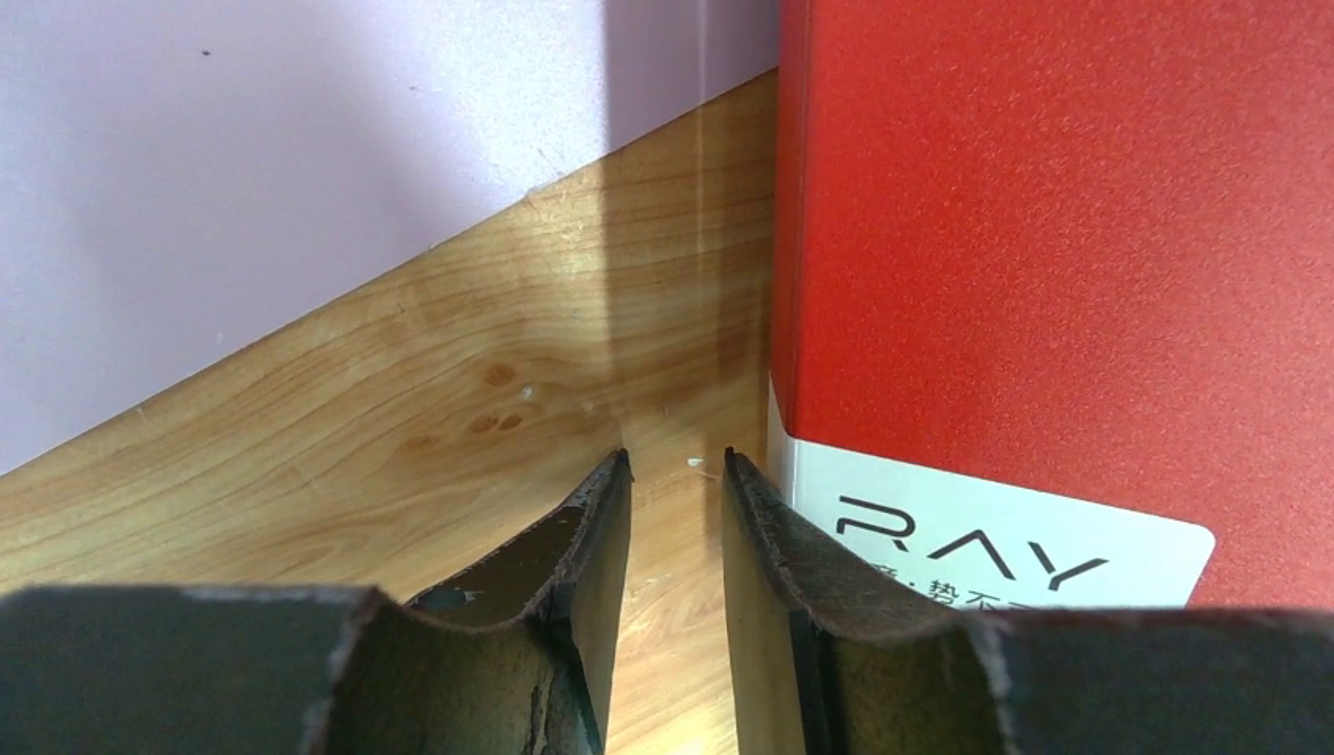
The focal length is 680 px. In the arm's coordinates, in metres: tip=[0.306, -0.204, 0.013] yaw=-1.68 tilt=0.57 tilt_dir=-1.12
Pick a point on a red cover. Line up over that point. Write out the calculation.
Red cover: pixel (1053, 274)
Spot straight below the gripper: (659, 447)
Offset right in the image ~ 0.030 m
Offset up in the image ~ 0.061 m
Image right, in the arm's axes = (cos(yaw), sin(yaw)) = (cos(-1.68), sin(-1.68)) = (-0.109, -0.994)
Image up, in the arm's axes = (-sin(yaw), cos(yaw)) = (0.994, -0.109)
Move = offset right * image right + offset up * image up = 0.030 * (-0.109, -0.994) + 0.061 * (0.994, -0.109) = (0.057, -0.036) m
Target = tip + move = (0.306, -0.204) + (0.057, -0.036) = (0.363, -0.240) m
Distance to move = sqrt(0.057**2 + (-0.036)**2) = 0.067 m
Lined up before the move (within 0.02 m)? 0.067 >= 0.02, so no
